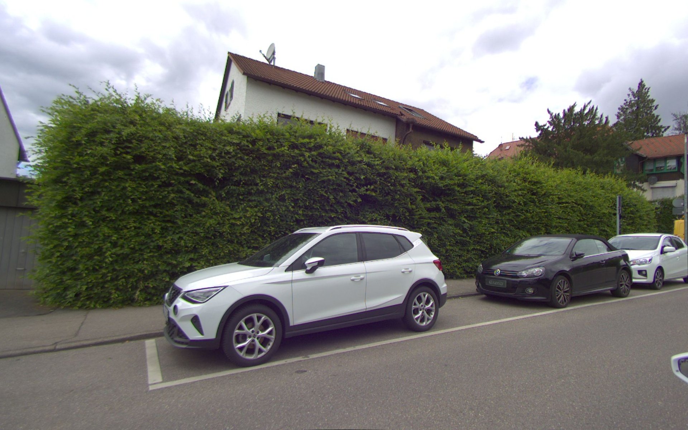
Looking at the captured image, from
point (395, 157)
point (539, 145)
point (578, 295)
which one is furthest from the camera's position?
point (539, 145)

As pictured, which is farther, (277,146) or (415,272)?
(277,146)

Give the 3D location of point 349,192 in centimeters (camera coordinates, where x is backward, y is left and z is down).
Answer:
(-891, -9, -62)

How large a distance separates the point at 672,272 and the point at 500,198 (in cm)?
510

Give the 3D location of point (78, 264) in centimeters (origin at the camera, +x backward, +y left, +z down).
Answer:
(-646, 491, 83)

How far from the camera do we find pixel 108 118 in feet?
23.1

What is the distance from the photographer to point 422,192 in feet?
34.7

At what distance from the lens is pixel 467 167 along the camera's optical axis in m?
11.6

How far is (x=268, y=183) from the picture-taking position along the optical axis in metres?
7.99

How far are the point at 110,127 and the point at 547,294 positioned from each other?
30.2ft

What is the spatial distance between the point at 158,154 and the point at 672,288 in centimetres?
1255

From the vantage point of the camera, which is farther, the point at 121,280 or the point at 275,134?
the point at 275,134

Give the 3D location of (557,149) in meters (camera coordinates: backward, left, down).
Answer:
(-31.82, -18.99, -5.88)

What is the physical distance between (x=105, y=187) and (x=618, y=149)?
3928cm

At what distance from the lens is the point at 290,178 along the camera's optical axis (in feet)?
27.8

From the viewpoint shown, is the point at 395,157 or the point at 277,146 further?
the point at 395,157

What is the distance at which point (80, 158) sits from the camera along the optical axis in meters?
6.88

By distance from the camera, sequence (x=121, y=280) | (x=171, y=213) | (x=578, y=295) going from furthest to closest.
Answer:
(x=578, y=295) → (x=171, y=213) → (x=121, y=280)

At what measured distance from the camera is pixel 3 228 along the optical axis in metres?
9.08

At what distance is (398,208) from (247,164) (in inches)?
163

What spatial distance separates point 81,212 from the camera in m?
6.74

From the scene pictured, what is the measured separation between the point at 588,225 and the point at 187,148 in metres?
15.5

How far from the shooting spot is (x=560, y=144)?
32.9 metres
